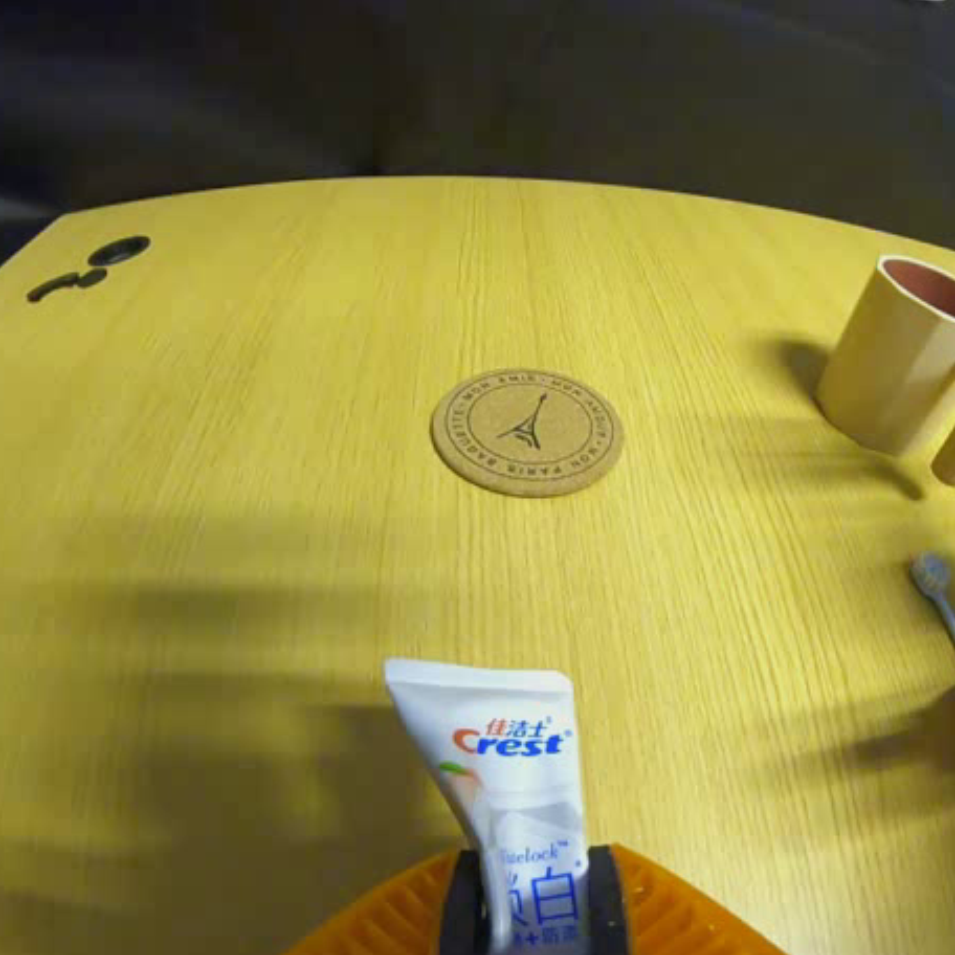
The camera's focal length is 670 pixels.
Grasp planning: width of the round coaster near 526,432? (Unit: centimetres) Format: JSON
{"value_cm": 9.3}

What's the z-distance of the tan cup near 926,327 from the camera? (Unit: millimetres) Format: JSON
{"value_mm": 266}

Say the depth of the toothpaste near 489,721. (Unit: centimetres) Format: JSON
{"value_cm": 13.1}

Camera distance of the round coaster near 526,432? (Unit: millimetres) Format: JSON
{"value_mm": 319}

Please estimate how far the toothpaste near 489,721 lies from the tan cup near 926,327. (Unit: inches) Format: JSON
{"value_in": 11.4}

